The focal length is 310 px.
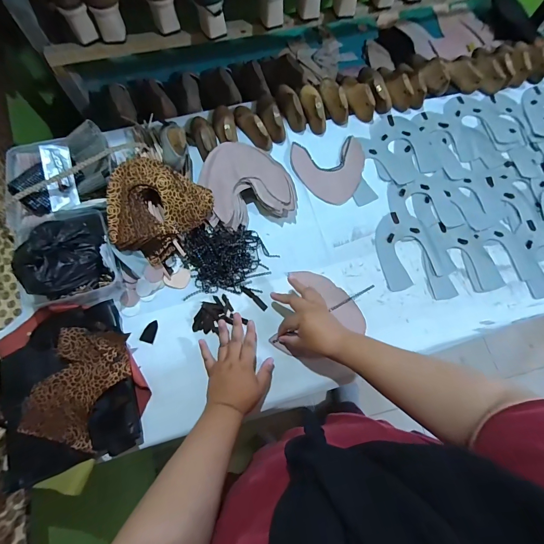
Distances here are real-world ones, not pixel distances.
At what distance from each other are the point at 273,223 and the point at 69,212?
40.3 centimetres

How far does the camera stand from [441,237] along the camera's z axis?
2.169 feet

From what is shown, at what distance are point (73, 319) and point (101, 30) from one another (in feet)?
1.954

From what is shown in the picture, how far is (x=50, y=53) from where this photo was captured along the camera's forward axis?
0.653 meters

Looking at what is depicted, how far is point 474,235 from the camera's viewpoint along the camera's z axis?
2.191ft

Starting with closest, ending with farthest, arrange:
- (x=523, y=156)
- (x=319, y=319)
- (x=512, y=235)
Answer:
1. (x=319, y=319)
2. (x=512, y=235)
3. (x=523, y=156)

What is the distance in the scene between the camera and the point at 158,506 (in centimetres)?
33.2

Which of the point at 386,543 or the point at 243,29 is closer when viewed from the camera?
the point at 386,543

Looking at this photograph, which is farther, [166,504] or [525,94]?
[525,94]

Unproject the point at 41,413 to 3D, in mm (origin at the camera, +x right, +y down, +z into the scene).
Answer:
(-383, 234, 508)

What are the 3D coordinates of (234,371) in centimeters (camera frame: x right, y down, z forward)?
(-6.2, 16.4, 50.6)

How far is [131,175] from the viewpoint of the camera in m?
0.590

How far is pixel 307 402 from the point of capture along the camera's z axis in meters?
1.269

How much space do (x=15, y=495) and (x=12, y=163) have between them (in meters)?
0.632

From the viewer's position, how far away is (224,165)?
2.110 ft

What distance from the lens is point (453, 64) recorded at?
30.08 inches

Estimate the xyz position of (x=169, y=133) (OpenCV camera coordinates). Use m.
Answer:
(-0.216, -0.293, 0.648)

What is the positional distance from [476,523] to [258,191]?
1.897ft

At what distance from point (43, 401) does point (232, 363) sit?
0.322 meters

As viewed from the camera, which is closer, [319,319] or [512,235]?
[319,319]

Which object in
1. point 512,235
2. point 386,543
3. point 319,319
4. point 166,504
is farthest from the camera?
point 512,235

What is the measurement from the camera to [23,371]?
21.63 inches

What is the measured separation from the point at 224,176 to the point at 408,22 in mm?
989
